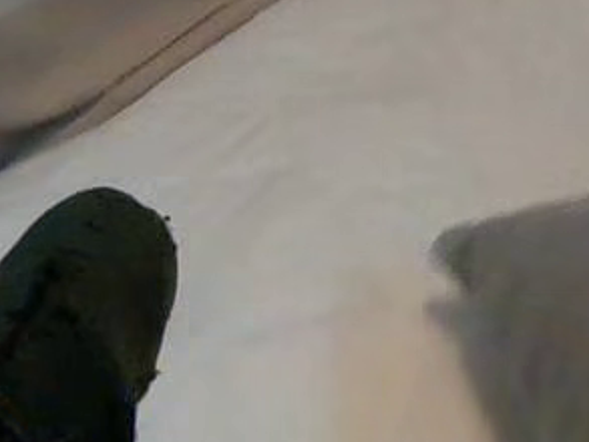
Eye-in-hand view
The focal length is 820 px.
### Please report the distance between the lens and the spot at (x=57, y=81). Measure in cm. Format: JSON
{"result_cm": 54.4}

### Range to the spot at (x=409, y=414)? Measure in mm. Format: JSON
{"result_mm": 377}

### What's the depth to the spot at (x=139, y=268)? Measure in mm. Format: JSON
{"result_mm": 96}

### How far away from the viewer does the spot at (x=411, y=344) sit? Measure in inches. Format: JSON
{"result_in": 16.0}

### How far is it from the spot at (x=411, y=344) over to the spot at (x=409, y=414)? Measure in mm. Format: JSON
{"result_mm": 41}

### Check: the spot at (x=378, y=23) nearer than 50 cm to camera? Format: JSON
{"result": false}

